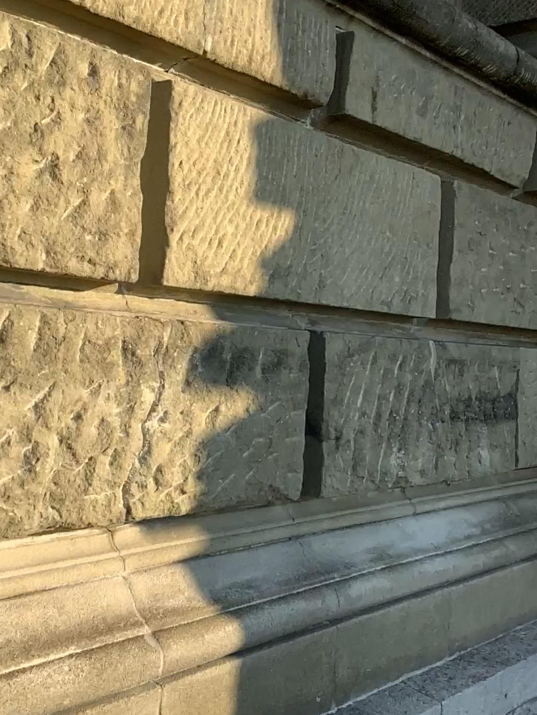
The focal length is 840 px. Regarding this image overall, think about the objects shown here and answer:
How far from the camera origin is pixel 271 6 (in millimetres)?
1974

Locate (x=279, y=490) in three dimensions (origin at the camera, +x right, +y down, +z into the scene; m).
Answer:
(0.03, 0.33, 2.11)

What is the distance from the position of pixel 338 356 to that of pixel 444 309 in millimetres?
579

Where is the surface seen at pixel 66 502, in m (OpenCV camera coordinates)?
(-0.39, 0.28, 1.63)

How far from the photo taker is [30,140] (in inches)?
59.5

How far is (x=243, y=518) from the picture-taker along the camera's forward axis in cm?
210

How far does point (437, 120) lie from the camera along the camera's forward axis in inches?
98.8

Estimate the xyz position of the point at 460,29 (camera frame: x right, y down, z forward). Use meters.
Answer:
(0.59, -1.00, 2.56)

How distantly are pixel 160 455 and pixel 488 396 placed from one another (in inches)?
56.9

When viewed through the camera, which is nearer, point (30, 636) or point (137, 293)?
point (30, 636)

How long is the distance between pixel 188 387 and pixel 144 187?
0.45 metres

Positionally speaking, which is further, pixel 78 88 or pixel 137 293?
pixel 137 293

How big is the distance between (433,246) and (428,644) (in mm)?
1198

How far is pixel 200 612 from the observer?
1840 mm

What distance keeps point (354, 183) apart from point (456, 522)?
1.18 meters

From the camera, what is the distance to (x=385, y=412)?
2418 mm

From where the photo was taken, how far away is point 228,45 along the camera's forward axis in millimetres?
1870

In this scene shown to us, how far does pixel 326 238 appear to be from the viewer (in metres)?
2.18

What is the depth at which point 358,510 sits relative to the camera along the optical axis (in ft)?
7.97

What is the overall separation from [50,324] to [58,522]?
39 centimetres
